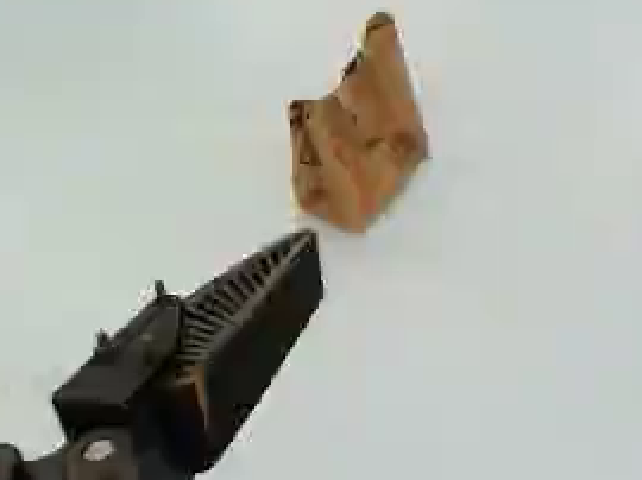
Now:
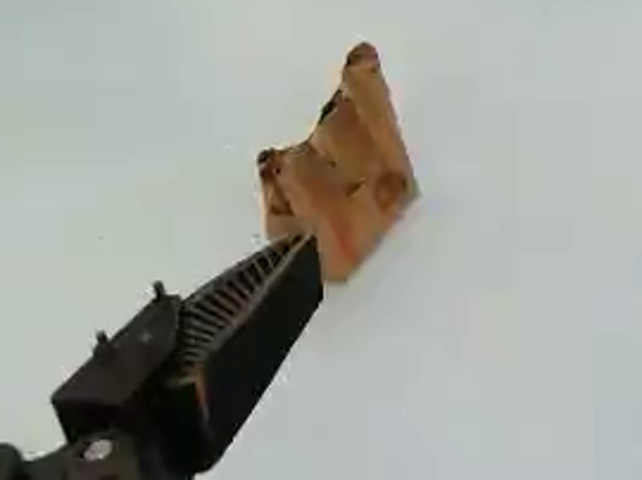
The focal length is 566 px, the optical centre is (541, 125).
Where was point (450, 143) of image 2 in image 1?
[459, 112]
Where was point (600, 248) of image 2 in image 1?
[597, 203]
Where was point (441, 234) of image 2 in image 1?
[450, 190]
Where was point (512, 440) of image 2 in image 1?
[515, 363]
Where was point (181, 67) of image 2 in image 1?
[207, 43]
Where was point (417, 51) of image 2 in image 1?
[428, 30]
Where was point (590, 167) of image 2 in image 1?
[590, 134]
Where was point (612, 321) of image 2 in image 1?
[607, 266]
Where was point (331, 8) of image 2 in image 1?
out of view
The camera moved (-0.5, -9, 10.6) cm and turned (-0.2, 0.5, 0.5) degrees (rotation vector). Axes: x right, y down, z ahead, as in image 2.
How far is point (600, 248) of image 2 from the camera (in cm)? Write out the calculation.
Same point in image 1: (597, 203)
Lens distortion: small
With the camera's turn undone = (597, 203) rotated by (0.2, -0.5, -0.5) degrees = (593, 200)
Parallax in y = 200 - 248 = -48 px
Pixels from centre = 200 - 125 = 75 px
Depth = (focal length · move down - pixels from centre · move ahead) / parallax = (566 · (-9) - 75 · 10.6) / (-48) = (-5094 - 795) / (-48) = -5889 / (-48) = 122.7 cm
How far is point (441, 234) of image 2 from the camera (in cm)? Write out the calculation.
Same point in image 1: (450, 190)
Lens distortion: small
With the camera's turn undone = (450, 190) rotated by (0.2, -0.5, -0.5) degrees = (446, 189)
Parallax in y = 189 - 234 = -45 px
Pixels from centre = 189 - 125 = 64 px
Depth = (focal length · move down - pixels from centre · move ahead) / parallax = (566 · (-9) - 64 · 10.6) / (-45) = (-5094 - 678.4) / (-45) = -5772.4 / (-45) = 128.3 cm
